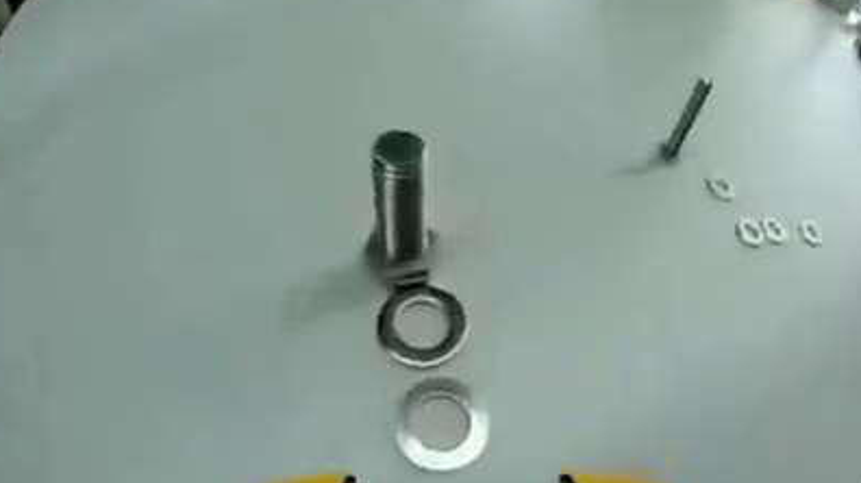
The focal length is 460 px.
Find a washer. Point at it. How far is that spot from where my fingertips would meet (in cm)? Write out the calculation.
Where the fingertips would meet: at (442, 452), depth ≈ 12.4 cm
Washer: at (429, 390), depth ≈ 17.4 cm
Ahead = object depth − fingertip depth = 17.4 − 12.4 = 5.0 cm
Right of the fingertips ≈ -0.6 cm
Down from the fingertips ≈ -0.6 cm
Distance = √(ahead² + right² + down²) = √(5.0² + (-0.6)² + (-0.6)²) = 5.1 cm
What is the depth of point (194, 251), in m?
0.198
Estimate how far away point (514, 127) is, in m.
0.256
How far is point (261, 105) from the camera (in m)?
0.256
